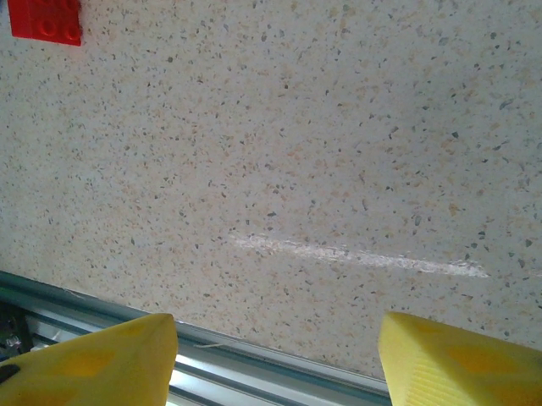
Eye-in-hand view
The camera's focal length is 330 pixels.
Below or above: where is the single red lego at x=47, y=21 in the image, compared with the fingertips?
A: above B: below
A
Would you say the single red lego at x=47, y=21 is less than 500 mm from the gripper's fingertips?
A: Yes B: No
A
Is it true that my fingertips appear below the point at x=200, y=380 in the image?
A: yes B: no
B
